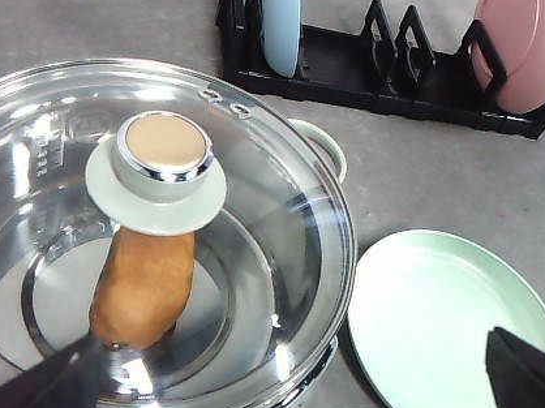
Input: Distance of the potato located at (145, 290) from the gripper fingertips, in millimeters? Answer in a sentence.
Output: The gap between the jaw tips and the potato located at (145, 290) is about 236 millimeters.
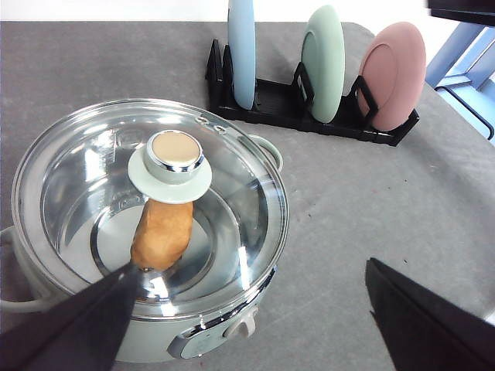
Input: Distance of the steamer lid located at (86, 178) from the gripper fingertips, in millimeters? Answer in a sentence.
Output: The gap between the jaw tips and the steamer lid located at (86, 178) is about 309 millimeters.
